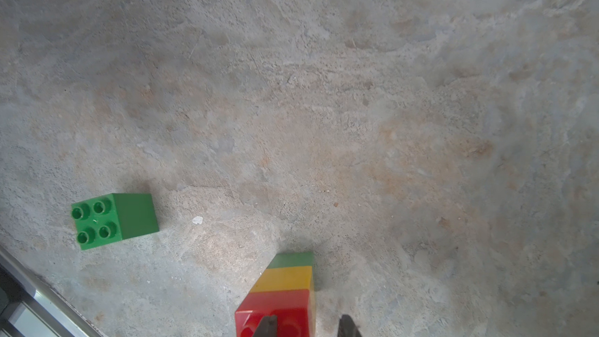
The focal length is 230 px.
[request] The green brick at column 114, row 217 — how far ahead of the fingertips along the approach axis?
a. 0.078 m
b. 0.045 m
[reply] a
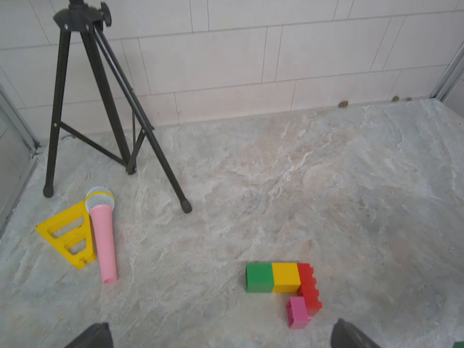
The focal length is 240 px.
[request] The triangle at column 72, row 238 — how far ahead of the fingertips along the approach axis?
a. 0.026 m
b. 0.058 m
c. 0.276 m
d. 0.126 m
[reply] c
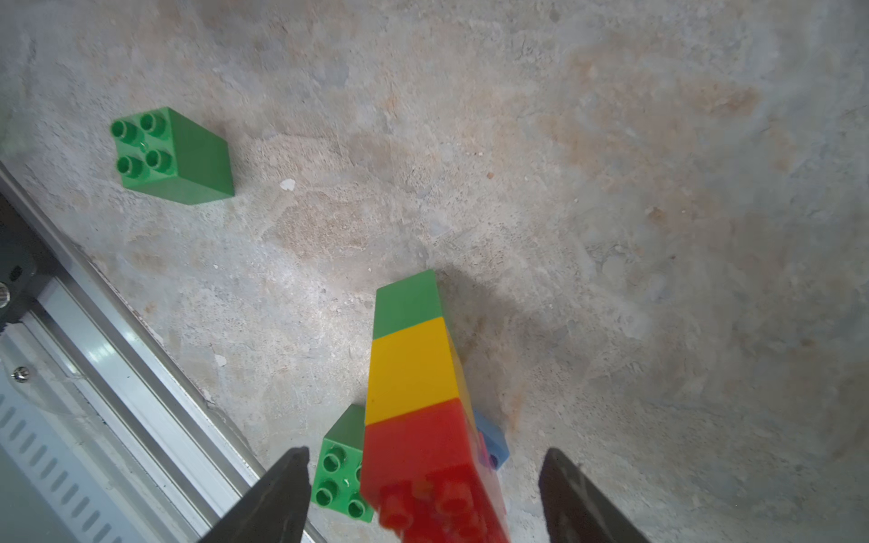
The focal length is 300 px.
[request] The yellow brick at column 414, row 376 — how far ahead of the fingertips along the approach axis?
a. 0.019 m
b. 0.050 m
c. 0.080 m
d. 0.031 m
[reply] a
